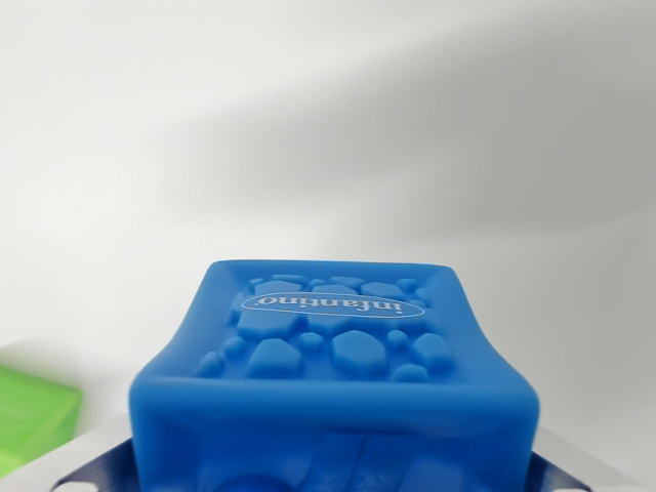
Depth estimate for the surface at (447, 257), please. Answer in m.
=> About 0.237 m
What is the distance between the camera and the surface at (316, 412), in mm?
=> About 71 mm
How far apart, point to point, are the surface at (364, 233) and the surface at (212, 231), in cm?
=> About 6.8 cm
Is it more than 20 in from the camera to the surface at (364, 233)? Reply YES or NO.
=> NO
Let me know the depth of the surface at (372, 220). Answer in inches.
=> About 9.1 in
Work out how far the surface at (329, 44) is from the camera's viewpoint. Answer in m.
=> About 0.211 m
